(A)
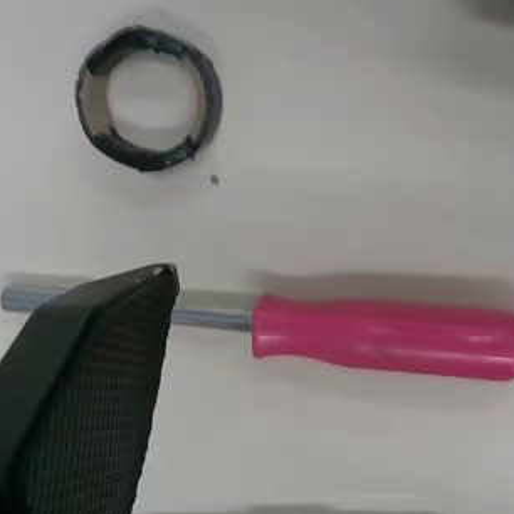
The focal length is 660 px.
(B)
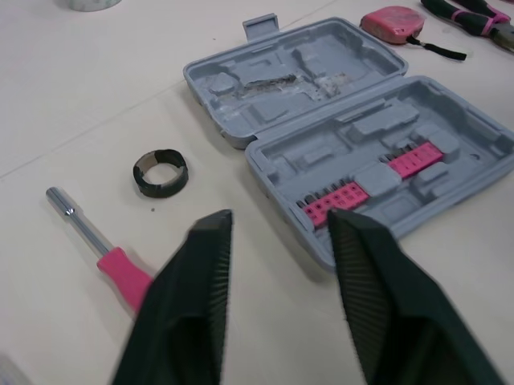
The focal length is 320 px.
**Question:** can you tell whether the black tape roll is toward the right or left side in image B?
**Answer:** Left

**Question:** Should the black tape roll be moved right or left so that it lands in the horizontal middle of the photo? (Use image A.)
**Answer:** Right

